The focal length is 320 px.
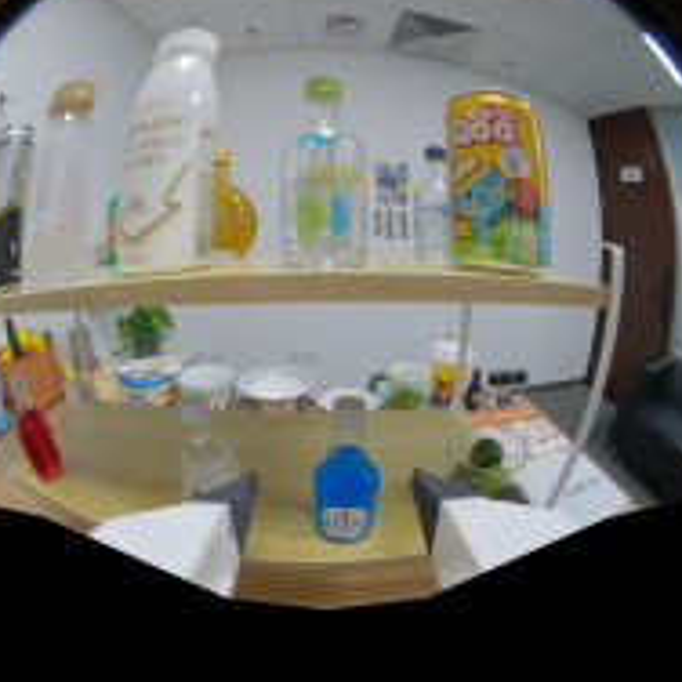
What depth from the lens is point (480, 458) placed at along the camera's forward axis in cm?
19.6

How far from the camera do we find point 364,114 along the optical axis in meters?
1.662

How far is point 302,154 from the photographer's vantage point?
115mm

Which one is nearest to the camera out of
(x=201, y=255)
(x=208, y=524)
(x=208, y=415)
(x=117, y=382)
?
(x=208, y=524)

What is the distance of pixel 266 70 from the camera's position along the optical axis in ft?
4.953

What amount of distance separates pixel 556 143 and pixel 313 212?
2.900 meters

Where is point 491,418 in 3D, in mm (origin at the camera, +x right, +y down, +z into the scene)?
(327, 172, 620)

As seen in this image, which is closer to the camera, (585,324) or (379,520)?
(379,520)

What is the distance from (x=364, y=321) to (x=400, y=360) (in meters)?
0.386

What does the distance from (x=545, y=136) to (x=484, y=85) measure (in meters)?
0.655

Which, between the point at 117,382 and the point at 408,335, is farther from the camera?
the point at 408,335

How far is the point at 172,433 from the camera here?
28.8 centimetres

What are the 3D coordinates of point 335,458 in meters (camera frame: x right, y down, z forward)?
(-0.003, 0.068, 0.174)

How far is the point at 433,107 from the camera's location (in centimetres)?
165.8

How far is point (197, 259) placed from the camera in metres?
0.136

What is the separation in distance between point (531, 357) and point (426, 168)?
1660 mm

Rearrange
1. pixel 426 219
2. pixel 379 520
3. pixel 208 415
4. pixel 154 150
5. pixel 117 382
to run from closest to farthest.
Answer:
1. pixel 154 150
2. pixel 208 415
3. pixel 379 520
4. pixel 426 219
5. pixel 117 382

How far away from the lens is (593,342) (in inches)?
88.48

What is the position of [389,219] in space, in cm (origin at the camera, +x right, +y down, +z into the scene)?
(31.4, -76.0, 187.8)

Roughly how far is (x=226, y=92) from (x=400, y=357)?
7.308ft

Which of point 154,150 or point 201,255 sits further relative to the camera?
point 201,255

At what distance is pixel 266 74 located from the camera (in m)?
1.521

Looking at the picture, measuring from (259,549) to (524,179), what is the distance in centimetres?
25.3
